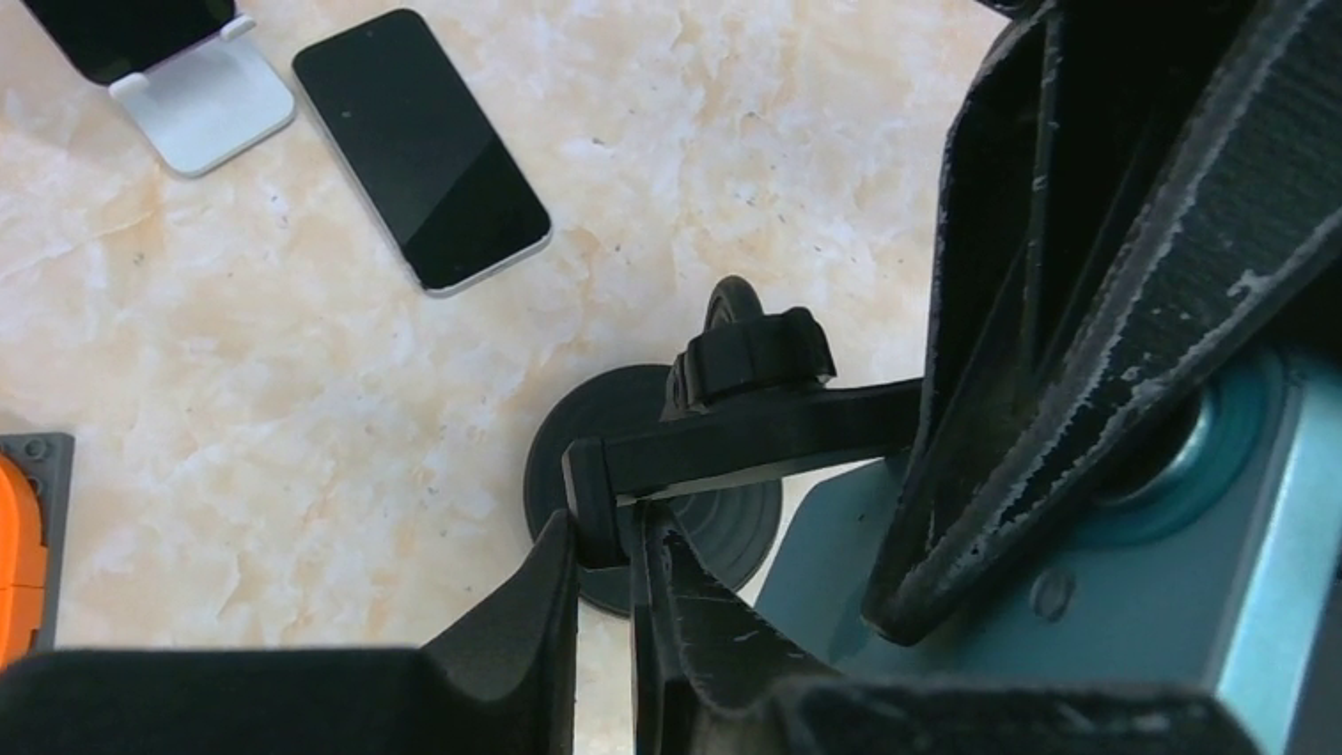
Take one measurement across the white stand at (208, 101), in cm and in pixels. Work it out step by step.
Actual span ~ 6.6 cm
Edges: (146, 134), (271, 68)
Span in the image = sqrt((271 - 146)**2 + (134 - 68)**2) = 141 px
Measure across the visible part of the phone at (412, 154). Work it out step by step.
Actual span ~ 6.9 cm
Edges: (362, 185), (482, 112)
Span in the image = sqrt((482 - 362)**2 + (185 - 112)**2) = 140 px
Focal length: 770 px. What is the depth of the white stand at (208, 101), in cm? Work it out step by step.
Depth = focal length * actual span / span in the image = 770 * 6.6 / 141 = 36.0 cm
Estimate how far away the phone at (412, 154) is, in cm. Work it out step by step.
Depth = focal length * actual span / span in the image = 770 * 6.9 / 140 = 38.0 cm
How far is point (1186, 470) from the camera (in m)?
0.070
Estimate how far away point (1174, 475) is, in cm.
7.1
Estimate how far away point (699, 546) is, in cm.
33.7
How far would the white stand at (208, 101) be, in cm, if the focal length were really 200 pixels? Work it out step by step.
Depth = focal length * actual span / span in the image = 200 * 6.6 / 141 = 9.4 cm
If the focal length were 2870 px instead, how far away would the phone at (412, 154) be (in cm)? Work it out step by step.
Depth = focal length * actual span / span in the image = 2870 * 6.9 / 140 = 141.4 cm
